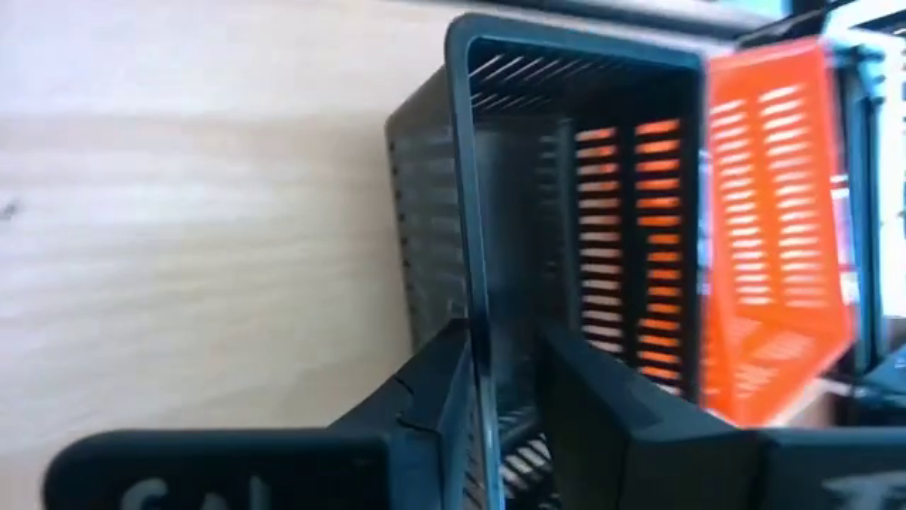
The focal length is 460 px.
how far forward must the claw go to be level with the black basket at (545, 133)
Use centimeters. Just the number.

10.0

Please estimate how far the orange basket at (779, 337) lies ahead of the gripper tips along its pointing axis. Use centimeters. Just the number.

12.9

Say whether the arm needs to shift left or right to align with the orange basket at (779, 337).

right

Which side of the fingers is the black basket at (545, 133) on, and how far over? Use centimeters. Just the number. Count right as positive.

+2.6

Quick one: in the hand's frame, is the black basket at (545, 133) up or down from the tool line, and how far? Use centimeters. Just the number. Use signs: + is up.

+3.9

